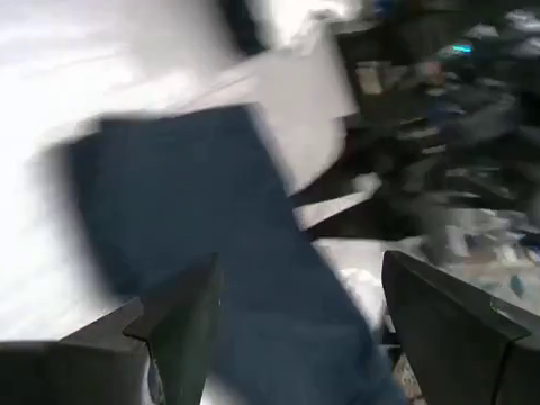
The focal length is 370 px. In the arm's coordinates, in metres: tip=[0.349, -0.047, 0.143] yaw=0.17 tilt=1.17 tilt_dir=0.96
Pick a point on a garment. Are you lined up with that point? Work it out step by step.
Garment: at (179, 195)
Going straight down, the gripper lands at: (32, 299)
Error right in the picture ≈ 0.083 m
Error up in the picture ≈ 0.084 m
Picture right, in the arm's axes = (cos(yaw), sin(yaw)) = (cos(0.17), sin(0.17)) = (0.986, 0.169)
Picture up, in the arm's axes = (-sin(yaw), cos(yaw)) = (-0.169, 0.986)
Move = error right * picture right + error up * picture up = 0.083 * (0.986, 0.169) + 0.084 * (-0.169, 0.986) = (0.068, 0.097) m
New position = tip + move = (0.349, -0.047) + (0.068, 0.097) = (0.417, 0.050) m
Distance to move = sqrt(0.068^2 + 0.097^2) = 0.118 m
Lined up (within 0.02 m)? 0.118 >= 0.02, so no
